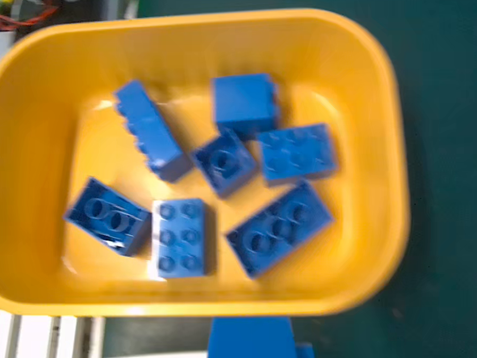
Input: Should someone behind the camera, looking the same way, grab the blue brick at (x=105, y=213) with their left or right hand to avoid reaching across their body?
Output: left
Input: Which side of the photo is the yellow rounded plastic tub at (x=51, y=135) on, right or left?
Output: left
